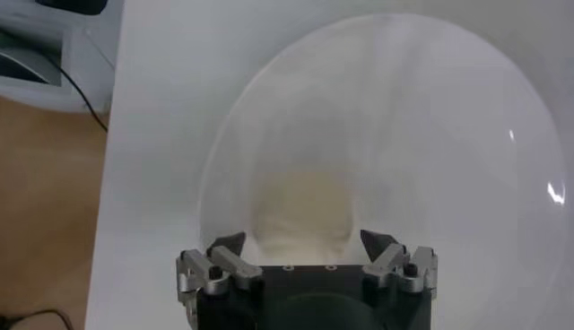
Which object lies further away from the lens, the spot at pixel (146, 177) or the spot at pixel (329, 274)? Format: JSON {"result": "spot at pixel (146, 177)"}
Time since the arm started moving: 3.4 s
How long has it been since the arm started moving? 3.4 seconds
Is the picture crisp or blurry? It's blurry, with the area between the gripper's fingers looking especially soft.
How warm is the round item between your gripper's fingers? I can't tell its temperature from a photo.
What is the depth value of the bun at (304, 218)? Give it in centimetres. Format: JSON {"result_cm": 24.2}
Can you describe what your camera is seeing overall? My gripper is over a large, pale round plate or dish on a white surface, with a blurry cream-coloured round item between its fingers. To the left, past the edge of the surface, there is a brown floor, a dark cable and some light grey equipment.
